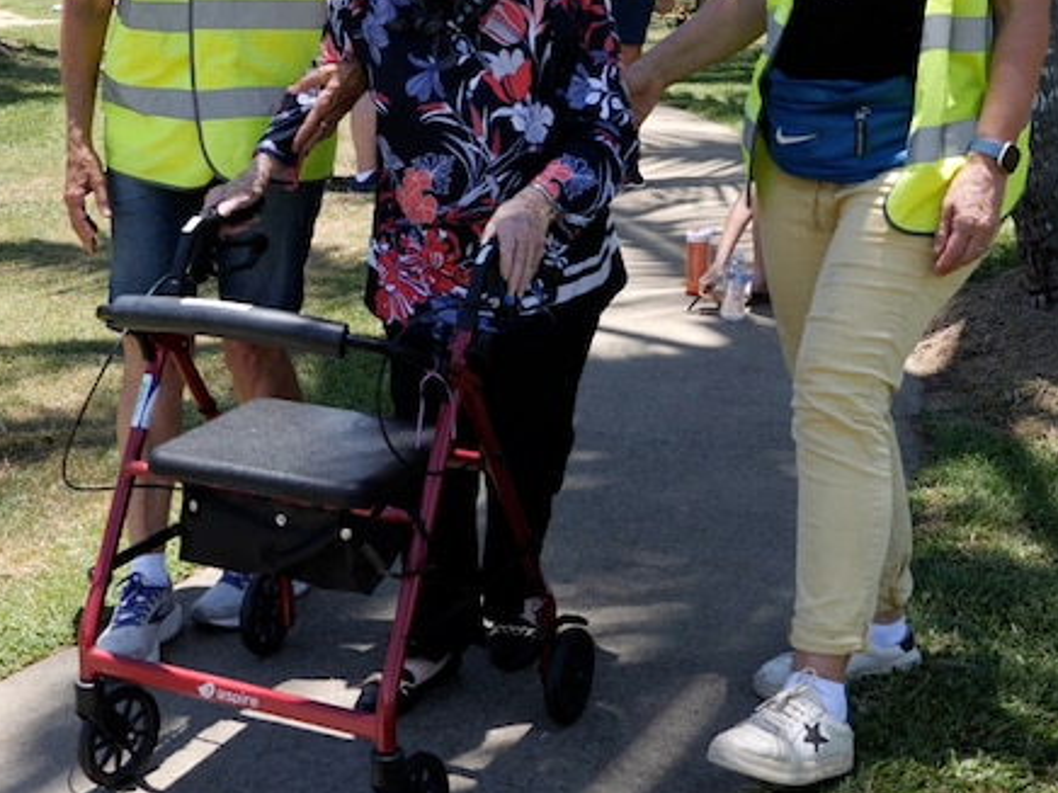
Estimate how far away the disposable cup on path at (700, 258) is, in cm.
745.3
